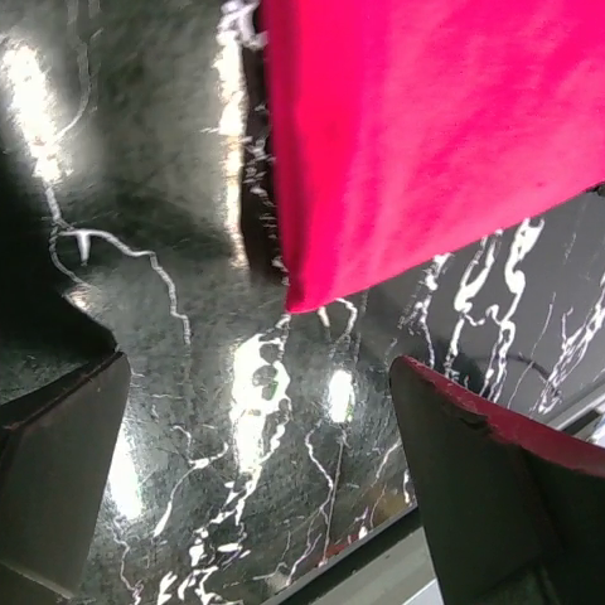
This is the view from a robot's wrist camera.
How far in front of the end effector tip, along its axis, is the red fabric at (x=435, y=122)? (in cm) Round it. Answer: 6 centimeters
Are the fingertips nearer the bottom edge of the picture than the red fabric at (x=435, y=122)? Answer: yes
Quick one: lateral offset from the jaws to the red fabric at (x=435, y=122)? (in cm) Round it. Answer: right 6 centimeters
